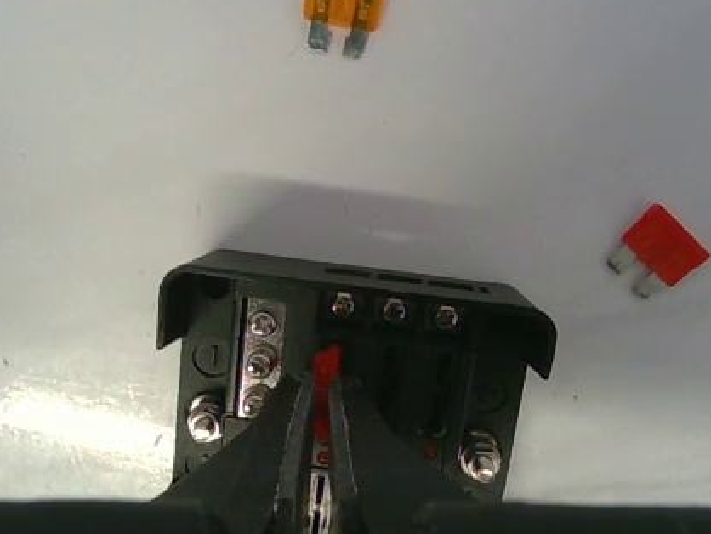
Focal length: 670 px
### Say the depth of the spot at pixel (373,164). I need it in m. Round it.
The photo places the spot at pixel (373,164) at a depth of 0.17 m.

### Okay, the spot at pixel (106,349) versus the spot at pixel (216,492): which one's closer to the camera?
Of the spot at pixel (106,349) and the spot at pixel (216,492), nearest the camera position is the spot at pixel (216,492).

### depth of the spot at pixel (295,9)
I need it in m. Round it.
The depth of the spot at pixel (295,9) is 0.17 m.

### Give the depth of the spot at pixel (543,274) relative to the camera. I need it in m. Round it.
The spot at pixel (543,274) has a depth from the camera of 0.18 m.

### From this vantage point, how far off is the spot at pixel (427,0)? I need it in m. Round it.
Along the camera's viewing axis, the spot at pixel (427,0) is 0.17 m out.

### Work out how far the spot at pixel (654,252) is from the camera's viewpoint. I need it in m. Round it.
The spot at pixel (654,252) is at a depth of 0.17 m.

